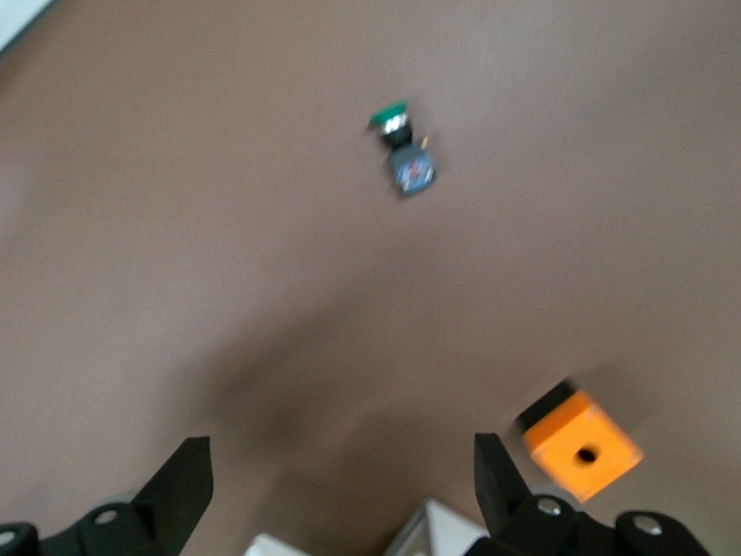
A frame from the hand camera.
sideways and up-down end effector shift to the orange box at 577,445:
21 cm to the right; 13 cm down
the orange box at 577,445 forward distance from tips along the approach axis:
25 cm
